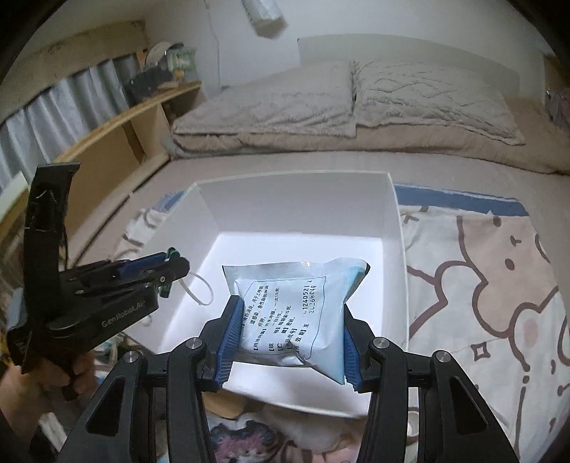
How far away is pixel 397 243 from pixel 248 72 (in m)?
1.101

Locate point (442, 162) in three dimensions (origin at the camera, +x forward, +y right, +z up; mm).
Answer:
(485, 450, 239)

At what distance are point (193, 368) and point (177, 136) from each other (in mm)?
926

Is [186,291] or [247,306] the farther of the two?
[186,291]

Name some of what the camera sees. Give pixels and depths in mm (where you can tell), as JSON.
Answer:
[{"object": "pale blue printed sachet", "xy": [298, 312], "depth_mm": 103}, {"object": "cartoon-print sheet", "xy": [499, 285]}, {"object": "green clothes peg", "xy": [165, 292]}]

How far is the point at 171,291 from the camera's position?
30.5 cm

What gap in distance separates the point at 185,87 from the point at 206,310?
1089 mm

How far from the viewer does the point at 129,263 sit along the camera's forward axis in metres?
0.167

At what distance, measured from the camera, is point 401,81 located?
504 millimetres

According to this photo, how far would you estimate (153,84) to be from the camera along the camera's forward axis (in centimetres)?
71.7

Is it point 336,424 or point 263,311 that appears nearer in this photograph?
point 263,311

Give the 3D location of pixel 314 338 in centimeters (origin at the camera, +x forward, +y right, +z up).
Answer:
(9.1, 1.2, -4.1)

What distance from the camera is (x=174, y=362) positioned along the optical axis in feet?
0.210

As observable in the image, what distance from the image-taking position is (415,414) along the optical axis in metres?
0.136

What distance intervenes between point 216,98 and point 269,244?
78.2 centimetres

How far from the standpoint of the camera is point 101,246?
1.622 ft

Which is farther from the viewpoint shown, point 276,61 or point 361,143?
point 276,61

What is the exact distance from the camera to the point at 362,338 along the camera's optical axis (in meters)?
0.081
